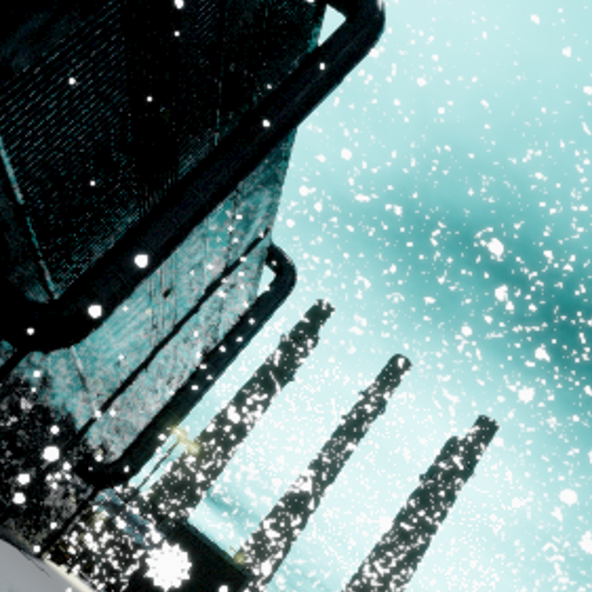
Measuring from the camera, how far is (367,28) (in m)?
17.2

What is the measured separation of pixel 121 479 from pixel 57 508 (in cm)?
361

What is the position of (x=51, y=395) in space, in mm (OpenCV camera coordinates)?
(-6852, 2787, 18102)

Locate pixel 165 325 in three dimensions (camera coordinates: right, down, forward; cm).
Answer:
(-468, 110, 2330)

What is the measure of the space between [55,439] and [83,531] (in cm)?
5841

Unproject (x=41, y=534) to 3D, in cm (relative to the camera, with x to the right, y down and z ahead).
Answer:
(-1035, 962, 2576)

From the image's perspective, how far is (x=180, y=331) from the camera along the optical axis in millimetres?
24587

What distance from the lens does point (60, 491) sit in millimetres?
24476

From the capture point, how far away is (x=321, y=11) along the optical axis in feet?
59.2

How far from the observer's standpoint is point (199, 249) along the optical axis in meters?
21.5

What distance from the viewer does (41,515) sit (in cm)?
2417

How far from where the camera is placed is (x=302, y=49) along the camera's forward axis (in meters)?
19.0

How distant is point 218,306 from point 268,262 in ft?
10.1

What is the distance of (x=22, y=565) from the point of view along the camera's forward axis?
60.0ft

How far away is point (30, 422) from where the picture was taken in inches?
707

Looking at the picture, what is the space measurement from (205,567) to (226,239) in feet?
36.4
